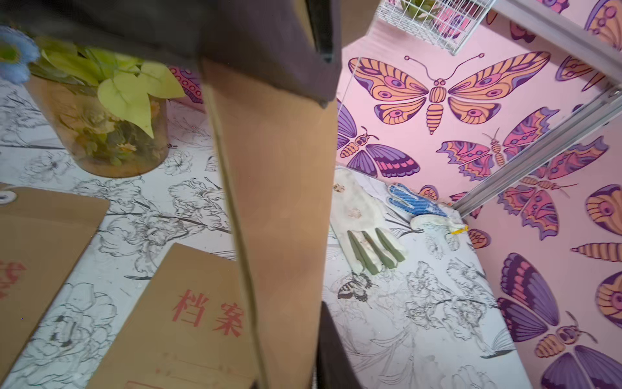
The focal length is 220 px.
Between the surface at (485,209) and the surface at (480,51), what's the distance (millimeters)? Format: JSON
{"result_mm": 413}
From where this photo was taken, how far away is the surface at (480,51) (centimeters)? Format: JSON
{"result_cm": 42.5}
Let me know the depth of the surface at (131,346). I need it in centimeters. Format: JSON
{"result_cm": 25.9}
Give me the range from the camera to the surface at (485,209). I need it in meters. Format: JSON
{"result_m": 0.635}
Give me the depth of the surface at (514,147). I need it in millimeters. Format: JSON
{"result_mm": 551}
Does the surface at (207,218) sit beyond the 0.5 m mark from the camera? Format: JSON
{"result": false}
